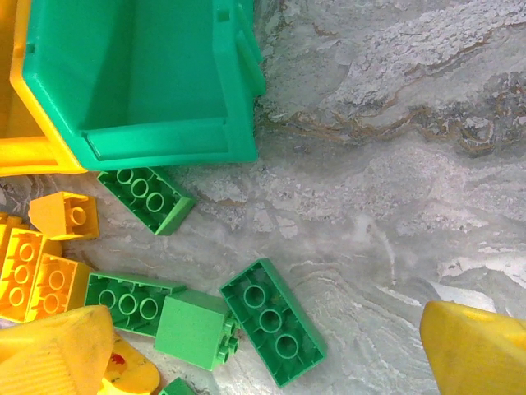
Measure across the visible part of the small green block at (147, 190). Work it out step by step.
True span ~ 3.4 cm
Opposite edges: (130, 209), (165, 172)
Span in pixels = sqrt((165 - 130)**2 + (209 - 172)**2) = 51 px
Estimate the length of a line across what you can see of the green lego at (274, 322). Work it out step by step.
True span ~ 6.4 cm
Opposite edges: (241, 272), (306, 370)
Span in pixels = sqrt((306 - 241)**2 + (370 - 272)**2) = 118 px
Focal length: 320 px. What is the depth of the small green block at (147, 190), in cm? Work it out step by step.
Depth = focal length * true span / span in pixels = 320 * 3.4 / 51 = 21.3 cm
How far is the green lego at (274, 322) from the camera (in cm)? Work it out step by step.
Depth = focal length * true span / span in pixels = 320 * 6.4 / 118 = 17.4 cm
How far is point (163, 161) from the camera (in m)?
0.201
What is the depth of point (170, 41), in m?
0.248
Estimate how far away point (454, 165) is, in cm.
18.8
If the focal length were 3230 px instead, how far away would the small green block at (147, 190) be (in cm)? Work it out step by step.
Depth = focal length * true span / span in pixels = 3230 * 3.4 / 51 = 215.3 cm
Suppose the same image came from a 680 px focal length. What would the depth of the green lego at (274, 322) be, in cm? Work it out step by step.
Depth = focal length * true span / span in pixels = 680 * 6.4 / 118 = 36.9 cm
